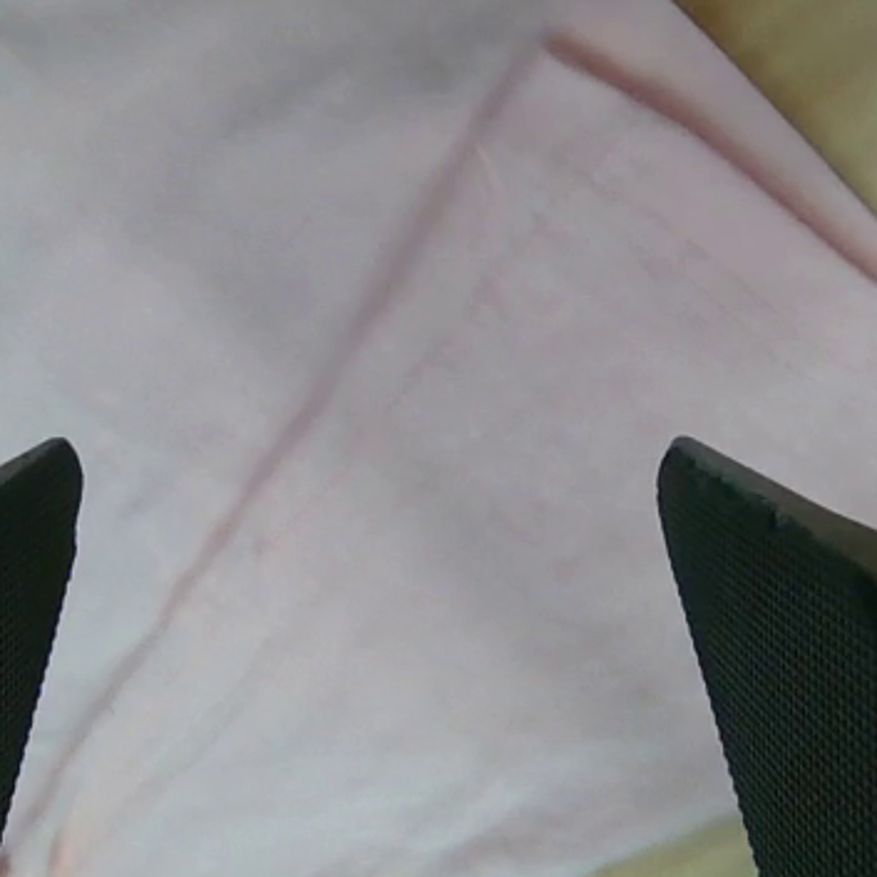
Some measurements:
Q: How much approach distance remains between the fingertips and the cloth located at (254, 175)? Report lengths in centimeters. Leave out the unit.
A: 9.6
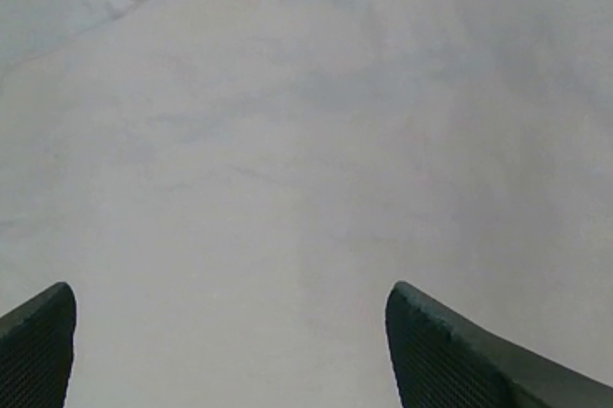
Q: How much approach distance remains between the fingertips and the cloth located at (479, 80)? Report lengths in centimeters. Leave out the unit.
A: 19.8
